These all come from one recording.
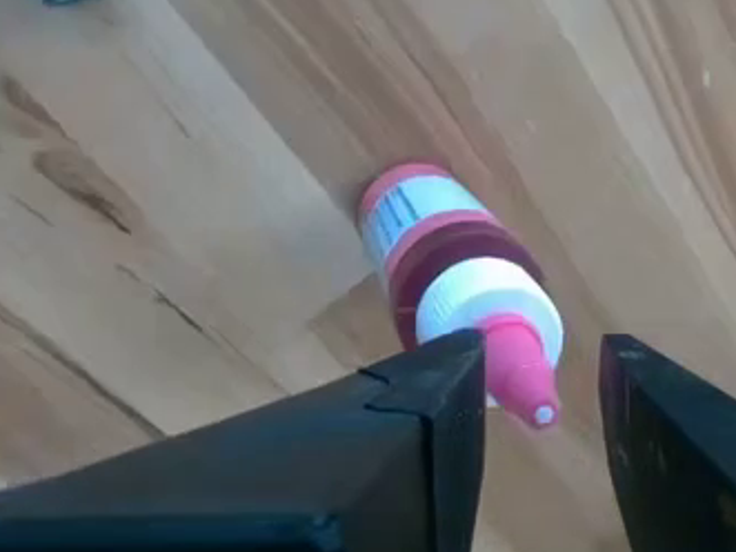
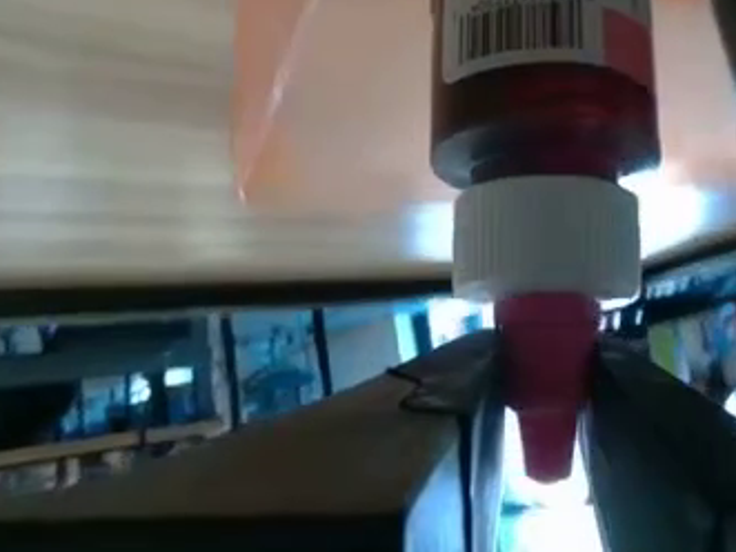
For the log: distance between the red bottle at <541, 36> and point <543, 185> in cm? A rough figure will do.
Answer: 2 cm
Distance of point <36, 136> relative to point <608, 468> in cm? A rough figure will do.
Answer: 28 cm
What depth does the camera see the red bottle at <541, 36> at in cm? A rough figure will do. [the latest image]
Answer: 10 cm
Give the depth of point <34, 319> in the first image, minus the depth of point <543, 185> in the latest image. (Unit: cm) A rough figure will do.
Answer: 13 cm
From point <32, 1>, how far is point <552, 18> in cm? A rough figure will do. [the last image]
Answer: 17 cm
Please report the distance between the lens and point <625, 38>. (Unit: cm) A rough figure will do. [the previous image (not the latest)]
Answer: 21 cm
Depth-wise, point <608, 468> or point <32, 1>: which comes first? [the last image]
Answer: point <608, 468>
